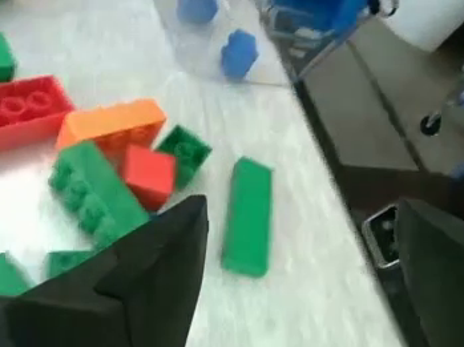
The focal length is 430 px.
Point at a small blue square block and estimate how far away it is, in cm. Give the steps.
Pixel: (239, 53)
Edge pixels: (226, 77), (249, 35)
Apparent span = √((249 − 226)² + (77 − 35)²) = 48 px
Actual span ≈ 4.4 cm
Distance = focal length × actual span ÷ apparent span = 430 × 4.4 ÷ 48 = 39.4 cm
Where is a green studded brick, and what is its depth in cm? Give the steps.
Pixel: (180, 145)
Edge pixels: (161, 142), (197, 171)
Apparent span = √((197 − 161)² + (171 − 142)²) = 46 px
Actual span ≈ 3.3 cm
Distance = focal length × actual span ÷ apparent span = 430 × 3.3 ÷ 46 = 30.8 cm
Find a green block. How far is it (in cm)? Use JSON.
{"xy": [242, 259], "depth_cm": 28.4}
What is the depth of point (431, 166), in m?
2.01
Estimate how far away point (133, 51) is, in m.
0.37
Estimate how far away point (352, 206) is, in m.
0.39
